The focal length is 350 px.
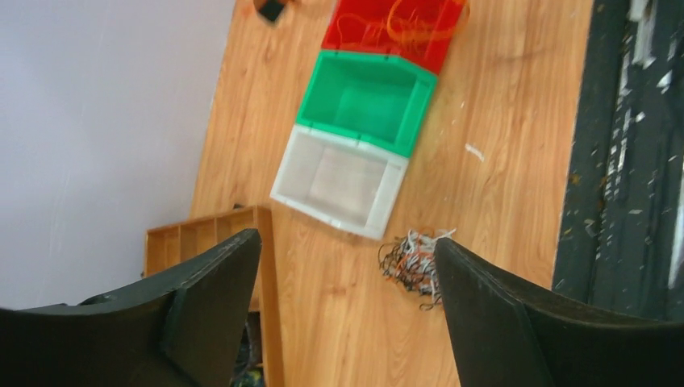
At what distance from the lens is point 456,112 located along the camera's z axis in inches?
19.22

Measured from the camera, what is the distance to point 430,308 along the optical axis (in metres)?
0.467

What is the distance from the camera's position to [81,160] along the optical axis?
594 millimetres

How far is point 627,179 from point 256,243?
416 millimetres

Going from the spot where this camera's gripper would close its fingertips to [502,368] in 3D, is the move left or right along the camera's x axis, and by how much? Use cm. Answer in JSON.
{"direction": "right", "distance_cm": 3.7}

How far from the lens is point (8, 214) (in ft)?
1.725

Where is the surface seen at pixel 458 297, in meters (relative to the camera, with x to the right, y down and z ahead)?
(0.036, 0.033, 0.114)

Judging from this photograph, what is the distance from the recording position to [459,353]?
0.112 meters

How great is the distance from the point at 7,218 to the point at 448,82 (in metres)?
0.693

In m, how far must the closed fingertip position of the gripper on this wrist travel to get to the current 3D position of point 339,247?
0.411

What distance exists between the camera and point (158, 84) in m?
0.686

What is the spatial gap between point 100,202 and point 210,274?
67.0 centimetres

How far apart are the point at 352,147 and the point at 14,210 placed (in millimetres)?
529

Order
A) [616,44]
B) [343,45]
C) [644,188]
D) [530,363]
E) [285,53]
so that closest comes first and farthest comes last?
[530,363] → [644,188] → [616,44] → [343,45] → [285,53]

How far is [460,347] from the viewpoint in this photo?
11.2cm

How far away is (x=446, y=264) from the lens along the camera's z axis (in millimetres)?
128

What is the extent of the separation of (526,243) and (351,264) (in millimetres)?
248

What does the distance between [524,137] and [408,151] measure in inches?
5.78

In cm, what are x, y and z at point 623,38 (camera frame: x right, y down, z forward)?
(32.0, -18.5, 40.0)

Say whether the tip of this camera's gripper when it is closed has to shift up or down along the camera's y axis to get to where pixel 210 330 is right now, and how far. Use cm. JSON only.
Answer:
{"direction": "down", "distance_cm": 2.0}

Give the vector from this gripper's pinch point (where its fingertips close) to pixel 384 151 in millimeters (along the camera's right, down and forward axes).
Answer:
(49, -81, 322)

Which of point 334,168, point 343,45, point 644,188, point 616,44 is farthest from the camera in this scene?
point 334,168

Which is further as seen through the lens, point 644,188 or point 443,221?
point 443,221

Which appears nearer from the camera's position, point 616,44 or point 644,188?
point 644,188

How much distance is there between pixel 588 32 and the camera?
0.418m

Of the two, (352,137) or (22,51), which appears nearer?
(352,137)

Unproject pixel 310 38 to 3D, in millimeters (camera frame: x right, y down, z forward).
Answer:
(-72, -302, 660)
